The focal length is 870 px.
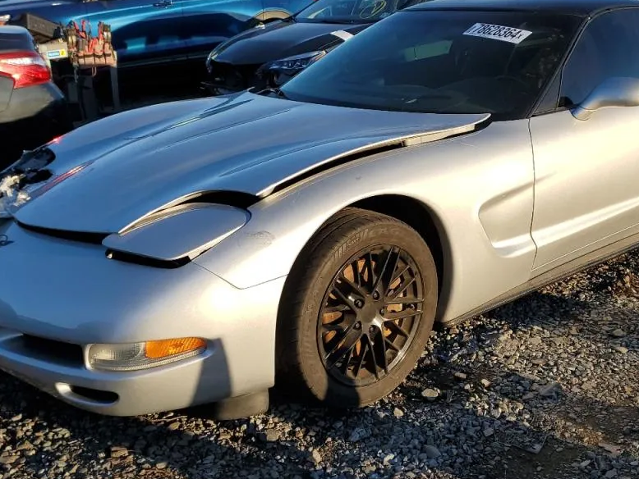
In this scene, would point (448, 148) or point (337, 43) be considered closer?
point (448, 148)

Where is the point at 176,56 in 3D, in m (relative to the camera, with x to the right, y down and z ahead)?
(-1.55, -2.01, 9.78)

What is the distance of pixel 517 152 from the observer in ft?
11.5

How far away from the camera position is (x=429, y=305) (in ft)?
10.9

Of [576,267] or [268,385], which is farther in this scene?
[576,267]

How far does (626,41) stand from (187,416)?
279 centimetres

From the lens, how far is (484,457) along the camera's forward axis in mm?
2893

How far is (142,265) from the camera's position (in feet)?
9.33

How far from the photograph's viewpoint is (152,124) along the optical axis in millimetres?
4042

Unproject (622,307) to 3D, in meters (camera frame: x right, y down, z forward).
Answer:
(1.45, 0.32, 4.07)

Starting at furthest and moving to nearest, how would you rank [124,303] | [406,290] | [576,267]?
[576,267] → [406,290] → [124,303]

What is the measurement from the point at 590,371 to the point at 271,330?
1.39 metres

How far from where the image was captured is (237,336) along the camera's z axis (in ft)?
9.29

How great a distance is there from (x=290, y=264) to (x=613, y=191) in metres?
1.77

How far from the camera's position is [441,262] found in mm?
3408

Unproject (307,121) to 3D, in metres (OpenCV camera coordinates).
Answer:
(-0.05, -0.49, 3.67)

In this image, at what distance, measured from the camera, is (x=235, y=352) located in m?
2.85

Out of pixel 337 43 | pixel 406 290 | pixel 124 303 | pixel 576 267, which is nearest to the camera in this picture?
pixel 124 303

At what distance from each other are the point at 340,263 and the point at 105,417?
1064mm

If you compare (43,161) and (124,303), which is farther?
(43,161)

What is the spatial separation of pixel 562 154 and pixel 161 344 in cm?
189

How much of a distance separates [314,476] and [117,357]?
2.40 ft

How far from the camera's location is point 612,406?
10.4 ft
